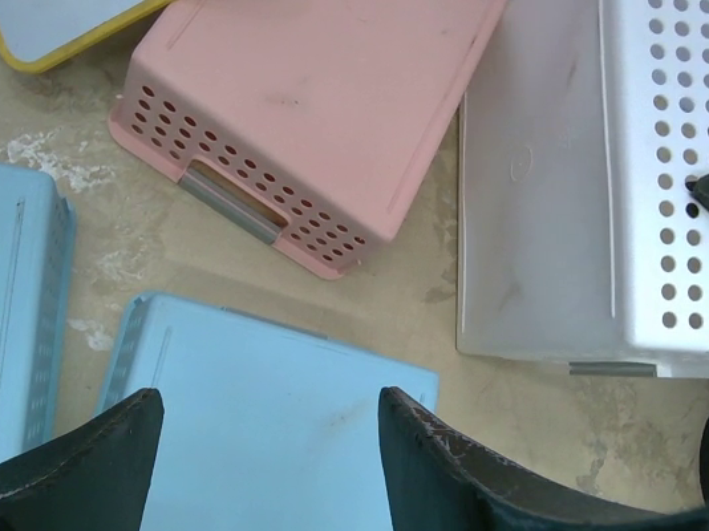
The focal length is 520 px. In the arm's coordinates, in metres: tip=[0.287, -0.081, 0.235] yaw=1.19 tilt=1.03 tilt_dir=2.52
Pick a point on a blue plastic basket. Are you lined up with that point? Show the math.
Blue plastic basket: pixel (266, 530)
Spot straight below the gripper: (182, 396)
Gap right in the picture: about 0.049 m
Gap up in the picture: about -0.073 m
Picture right, in the arm's axes = (cos(yaw), sin(yaw)) = (cos(1.19), sin(1.19)) = (0.372, 0.928)
Picture up, in the arm's axes = (-sin(yaw), cos(yaw)) = (-0.928, 0.372)
Move = gap right * picture right + gap up * picture up = 0.049 * (0.372, 0.928) + (-0.073) * (-0.928, 0.372) = (0.086, 0.018) m
Goal = tip + move = (0.287, -0.081) + (0.086, 0.018) = (0.373, -0.063) m
Distance to move = sqrt(0.086^2 + 0.018^2) = 0.088 m
Lined up (within 0.02 m)? 0.088 >= 0.02, so no
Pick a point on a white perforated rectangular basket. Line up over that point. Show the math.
White perforated rectangular basket: pixel (587, 251)
Spot straight below the gripper: (182, 396)
Gap right in the picture: about 0.231 m
Gap up in the picture: about 0.087 m
Picture right, in the arm's axes = (cos(yaw), sin(yaw)) = (cos(1.19), sin(1.19)) = (0.372, 0.928)
Picture up, in the arm's axes = (-sin(yaw), cos(yaw)) = (-0.928, 0.372)
Move = gap right * picture right + gap up * picture up = 0.231 * (0.372, 0.928) + 0.087 * (-0.928, 0.372) = (0.005, 0.247) m
Goal = tip + move = (0.287, -0.081) + (0.005, 0.247) = (0.292, 0.166) m
Distance to move = sqrt(0.005^2 + 0.247^2) = 0.247 m
Lined up before moving (within 0.02 m)? 0.247 >= 0.02, so no
